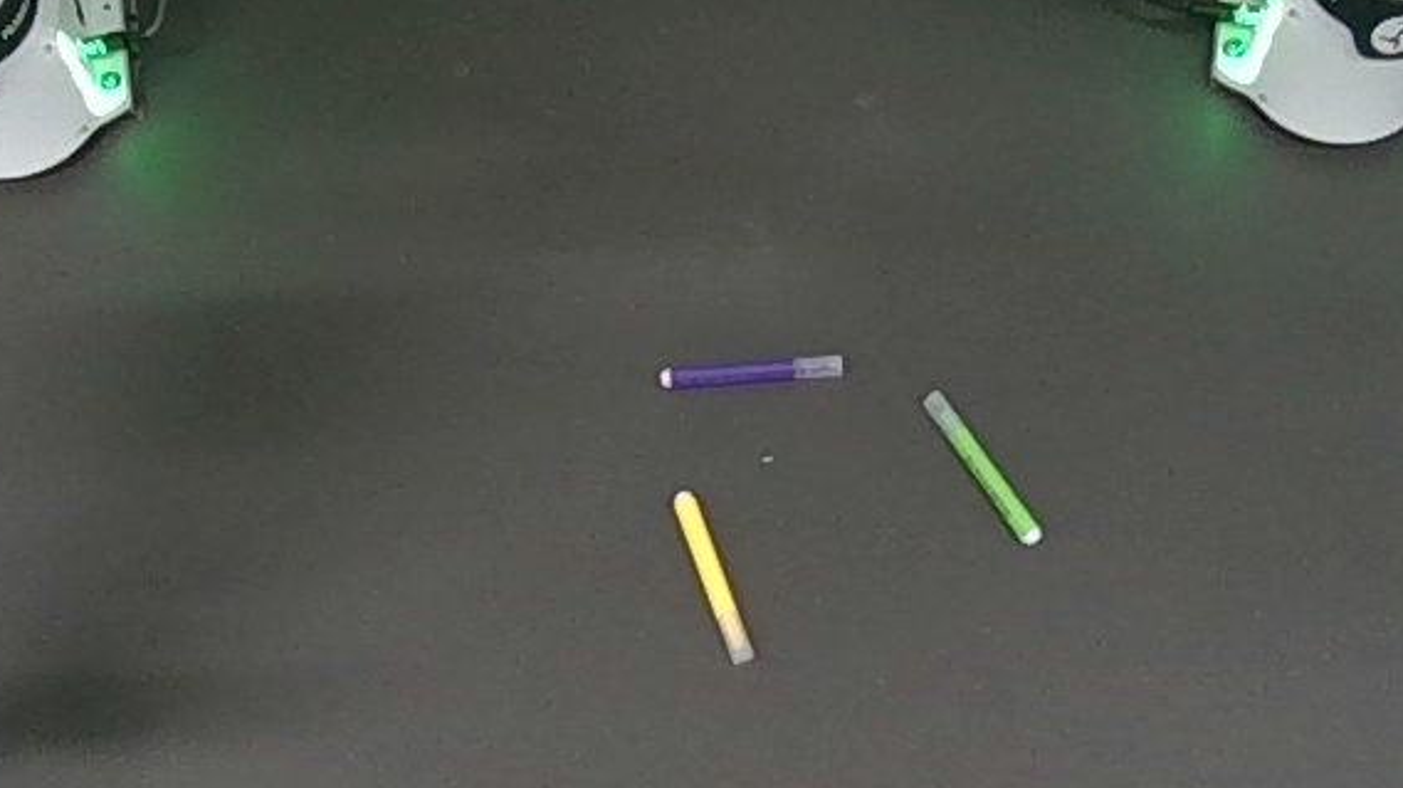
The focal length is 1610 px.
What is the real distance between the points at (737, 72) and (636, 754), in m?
0.557
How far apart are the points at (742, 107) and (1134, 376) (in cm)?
36.8
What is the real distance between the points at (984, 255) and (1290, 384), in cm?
23.9
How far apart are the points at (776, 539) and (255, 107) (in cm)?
55.5
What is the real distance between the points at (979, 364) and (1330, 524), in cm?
26.7
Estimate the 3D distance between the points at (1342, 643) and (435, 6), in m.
0.845
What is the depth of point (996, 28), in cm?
127.6
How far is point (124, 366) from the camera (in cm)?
120.4
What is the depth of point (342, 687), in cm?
111.0
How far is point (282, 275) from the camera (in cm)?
122.7
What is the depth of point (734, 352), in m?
1.188
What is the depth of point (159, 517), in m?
1.161
